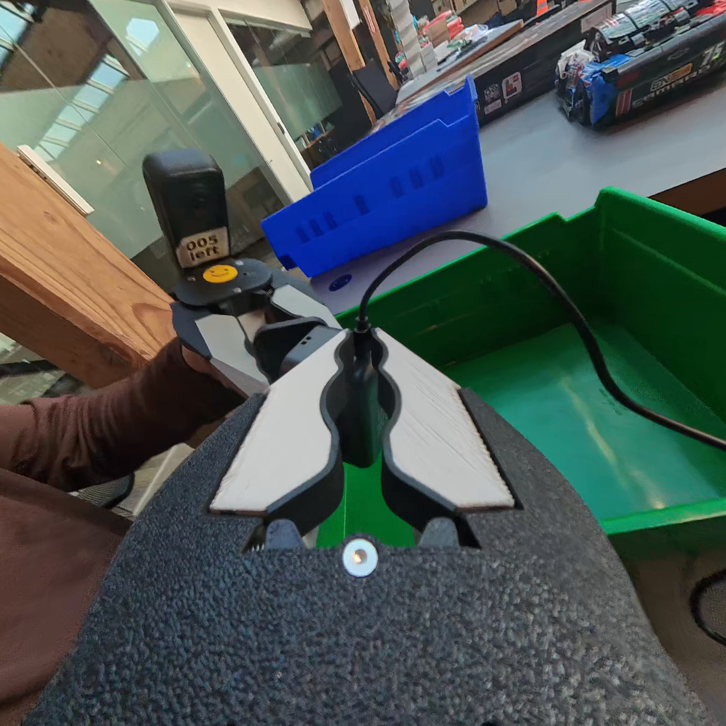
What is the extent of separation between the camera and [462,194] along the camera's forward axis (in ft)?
1.132

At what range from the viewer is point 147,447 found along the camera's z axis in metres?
0.336

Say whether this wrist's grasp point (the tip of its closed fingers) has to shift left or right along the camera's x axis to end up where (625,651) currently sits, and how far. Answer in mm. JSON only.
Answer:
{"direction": "right", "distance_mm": 39}

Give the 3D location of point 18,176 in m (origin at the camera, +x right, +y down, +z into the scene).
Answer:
(-0.549, -0.297, 0.486)

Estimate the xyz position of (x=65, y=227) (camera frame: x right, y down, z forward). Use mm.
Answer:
(-505, -231, 517)

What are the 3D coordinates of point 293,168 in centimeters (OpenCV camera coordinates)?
(-100.6, -283.0, 444.0)

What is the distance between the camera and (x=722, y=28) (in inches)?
10.57

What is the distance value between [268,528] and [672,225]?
25.5 cm

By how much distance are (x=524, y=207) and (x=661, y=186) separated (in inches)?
4.08

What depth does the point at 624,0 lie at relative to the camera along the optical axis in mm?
730

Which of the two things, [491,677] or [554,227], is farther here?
[554,227]

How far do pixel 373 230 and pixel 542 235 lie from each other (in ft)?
0.707

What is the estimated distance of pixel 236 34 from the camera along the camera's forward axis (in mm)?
4157

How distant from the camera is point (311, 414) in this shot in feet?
0.285

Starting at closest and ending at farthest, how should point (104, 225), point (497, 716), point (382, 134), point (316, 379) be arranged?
point (497, 716), point (316, 379), point (382, 134), point (104, 225)

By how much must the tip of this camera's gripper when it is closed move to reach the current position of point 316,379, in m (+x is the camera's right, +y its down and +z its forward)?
(-0.015, 0.020, -0.052)

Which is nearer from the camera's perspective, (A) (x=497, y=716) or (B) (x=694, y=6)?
(A) (x=497, y=716)

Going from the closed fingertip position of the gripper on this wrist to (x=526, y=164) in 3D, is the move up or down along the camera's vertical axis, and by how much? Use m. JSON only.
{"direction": "up", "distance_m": 0.233}

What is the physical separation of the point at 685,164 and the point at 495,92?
459 mm

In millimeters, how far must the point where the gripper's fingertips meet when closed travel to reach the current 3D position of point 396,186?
273

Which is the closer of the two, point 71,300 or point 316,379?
point 316,379

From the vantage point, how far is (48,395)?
317.9cm

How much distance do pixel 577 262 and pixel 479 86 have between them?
0.519 meters

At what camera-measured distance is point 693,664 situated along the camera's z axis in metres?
0.135

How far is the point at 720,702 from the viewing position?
0.126 meters

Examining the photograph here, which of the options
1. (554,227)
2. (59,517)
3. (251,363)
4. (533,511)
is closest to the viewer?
(533,511)

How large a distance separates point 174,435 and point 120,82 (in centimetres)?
347.2
